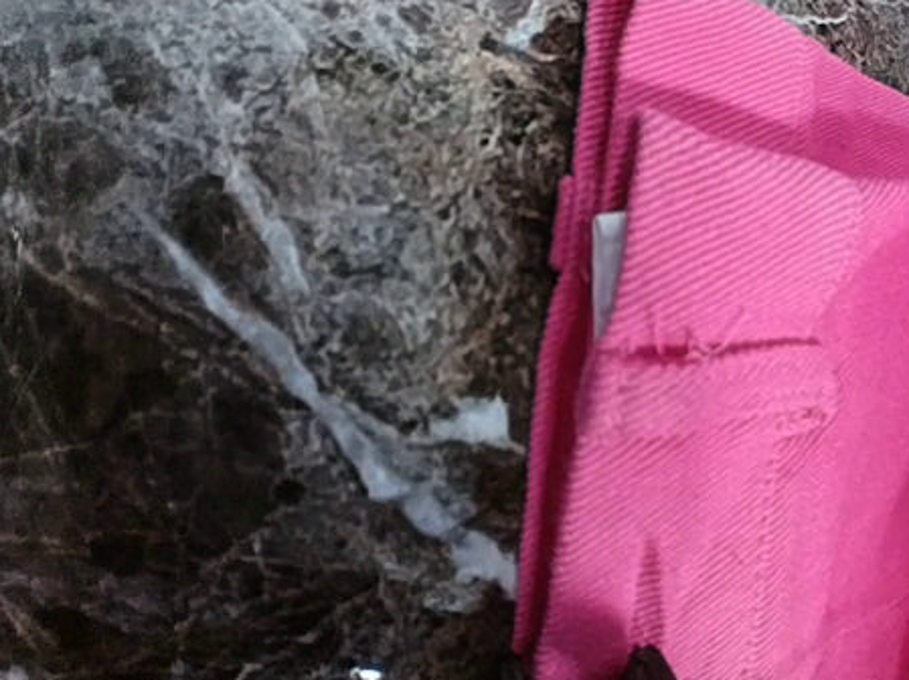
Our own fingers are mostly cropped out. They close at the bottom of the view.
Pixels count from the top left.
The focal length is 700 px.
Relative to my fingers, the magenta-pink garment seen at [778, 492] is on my right.
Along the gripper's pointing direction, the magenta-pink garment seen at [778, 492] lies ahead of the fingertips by 1.0 in.
